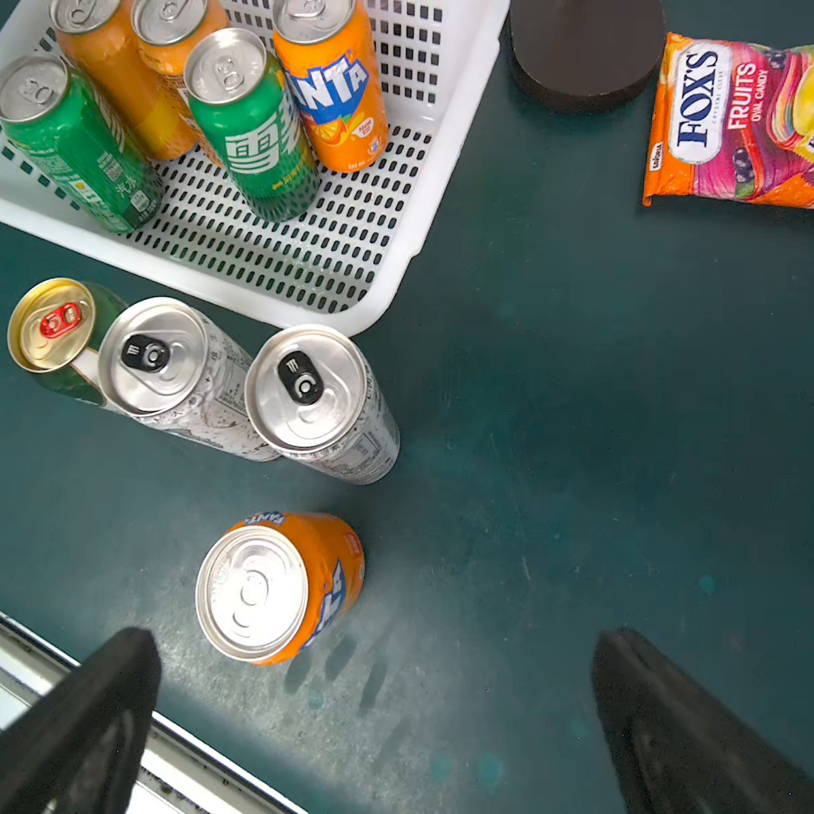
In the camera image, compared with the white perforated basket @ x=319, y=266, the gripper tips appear lower.
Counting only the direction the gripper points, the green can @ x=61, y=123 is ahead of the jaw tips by 285 millimeters.
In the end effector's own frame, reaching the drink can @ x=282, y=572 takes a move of 39 millimeters left, 72 millimeters down and 92 millimeters forward.
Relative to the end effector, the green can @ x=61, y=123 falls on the left.
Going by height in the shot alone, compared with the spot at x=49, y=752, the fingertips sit higher.
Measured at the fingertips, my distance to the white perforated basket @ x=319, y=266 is 324 millimeters.
